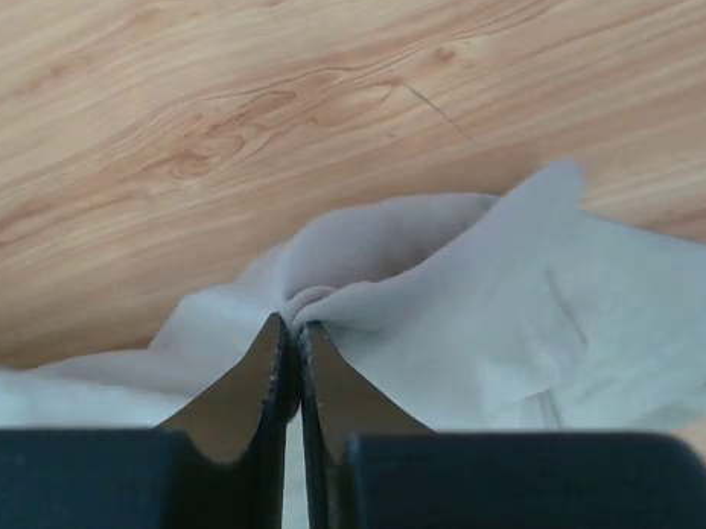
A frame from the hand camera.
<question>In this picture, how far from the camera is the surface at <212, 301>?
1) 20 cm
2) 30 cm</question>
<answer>2) 30 cm</answer>
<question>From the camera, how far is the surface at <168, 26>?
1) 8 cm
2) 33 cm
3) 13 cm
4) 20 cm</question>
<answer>2) 33 cm</answer>
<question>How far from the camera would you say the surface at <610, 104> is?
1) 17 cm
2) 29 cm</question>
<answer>2) 29 cm</answer>
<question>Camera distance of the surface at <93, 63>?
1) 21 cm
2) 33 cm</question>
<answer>2) 33 cm</answer>
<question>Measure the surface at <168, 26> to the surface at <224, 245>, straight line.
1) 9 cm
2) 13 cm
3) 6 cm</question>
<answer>2) 13 cm</answer>
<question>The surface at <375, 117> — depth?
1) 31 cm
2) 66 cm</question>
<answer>1) 31 cm</answer>
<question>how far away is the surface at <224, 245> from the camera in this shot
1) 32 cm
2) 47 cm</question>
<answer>1) 32 cm</answer>
